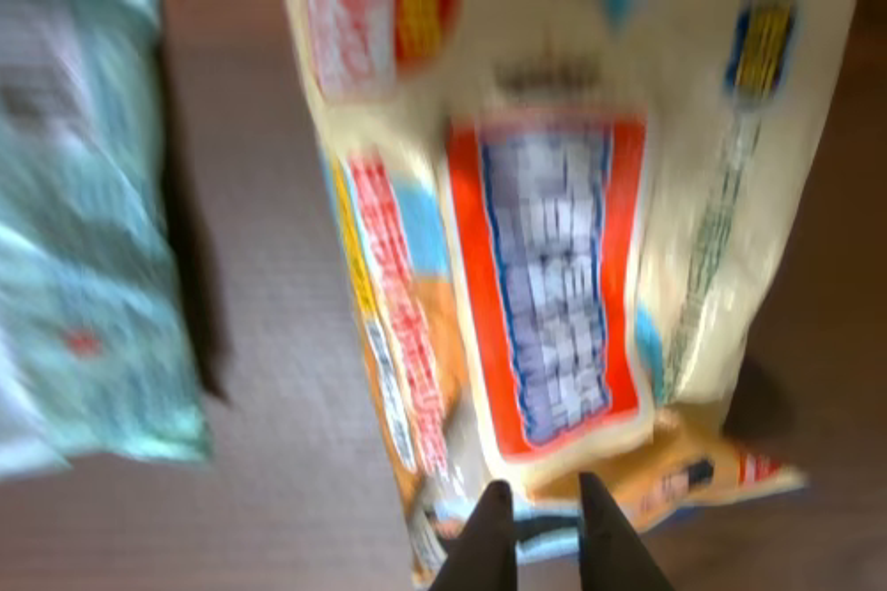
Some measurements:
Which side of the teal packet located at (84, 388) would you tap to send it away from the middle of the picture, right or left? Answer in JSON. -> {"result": "right"}
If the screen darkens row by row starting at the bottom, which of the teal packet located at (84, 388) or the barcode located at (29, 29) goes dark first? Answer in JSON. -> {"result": "the teal packet"}
